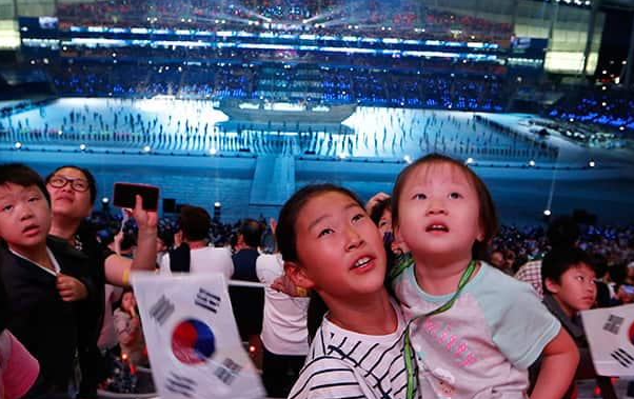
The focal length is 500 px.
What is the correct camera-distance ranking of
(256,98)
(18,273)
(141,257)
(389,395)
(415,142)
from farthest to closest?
(256,98) → (415,142) → (141,257) → (18,273) → (389,395)

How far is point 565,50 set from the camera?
30.5 meters

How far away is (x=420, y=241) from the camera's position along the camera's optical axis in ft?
3.76

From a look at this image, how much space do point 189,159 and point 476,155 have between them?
10468 mm

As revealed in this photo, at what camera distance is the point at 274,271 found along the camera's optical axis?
2.96m

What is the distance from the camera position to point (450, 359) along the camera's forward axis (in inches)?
44.3

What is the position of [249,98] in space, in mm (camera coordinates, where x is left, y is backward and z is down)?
(3481, -25200, -5046)

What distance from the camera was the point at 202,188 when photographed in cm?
1433

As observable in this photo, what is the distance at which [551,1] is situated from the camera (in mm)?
29645

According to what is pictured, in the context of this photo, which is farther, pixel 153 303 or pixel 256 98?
pixel 256 98

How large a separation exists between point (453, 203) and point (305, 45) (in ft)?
90.9

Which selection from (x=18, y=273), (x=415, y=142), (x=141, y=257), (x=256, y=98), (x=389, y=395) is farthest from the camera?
(x=256, y=98)

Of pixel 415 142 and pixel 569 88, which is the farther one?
pixel 569 88

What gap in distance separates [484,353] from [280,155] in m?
16.9

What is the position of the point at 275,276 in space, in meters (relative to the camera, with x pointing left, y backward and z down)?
(0.25, -2.92, 0.45)

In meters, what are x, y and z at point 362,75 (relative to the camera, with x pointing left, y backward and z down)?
(-2.30, -28.19, -6.65)

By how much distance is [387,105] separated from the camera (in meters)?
27.3

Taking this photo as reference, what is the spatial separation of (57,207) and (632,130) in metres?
27.9

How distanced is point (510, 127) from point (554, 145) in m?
3.32

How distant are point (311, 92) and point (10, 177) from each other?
25766 millimetres

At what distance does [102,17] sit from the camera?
2582cm

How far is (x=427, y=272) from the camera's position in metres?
1.20

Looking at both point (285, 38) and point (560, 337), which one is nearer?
point (560, 337)
